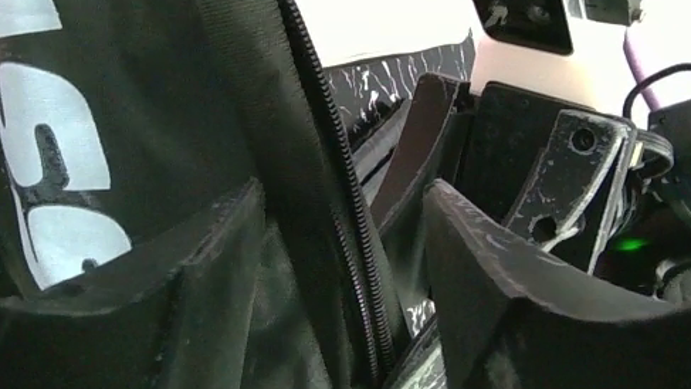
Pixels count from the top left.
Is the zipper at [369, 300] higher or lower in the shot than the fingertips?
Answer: Lower.
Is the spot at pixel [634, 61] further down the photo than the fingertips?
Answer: No.
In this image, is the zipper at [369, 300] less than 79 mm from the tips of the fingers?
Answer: Yes.
